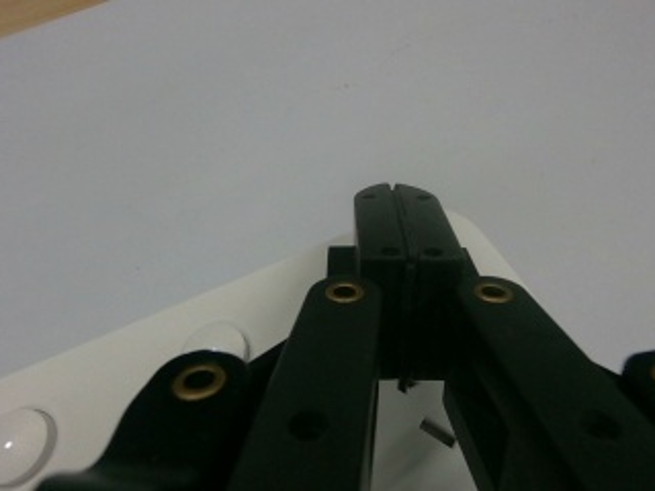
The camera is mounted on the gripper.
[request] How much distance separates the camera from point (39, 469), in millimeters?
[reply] 90
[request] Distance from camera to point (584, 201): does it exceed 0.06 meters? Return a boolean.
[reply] true
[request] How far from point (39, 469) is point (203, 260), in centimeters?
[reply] 7.5
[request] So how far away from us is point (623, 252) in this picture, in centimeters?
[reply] 14.4
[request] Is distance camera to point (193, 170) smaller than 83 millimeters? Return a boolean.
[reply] false
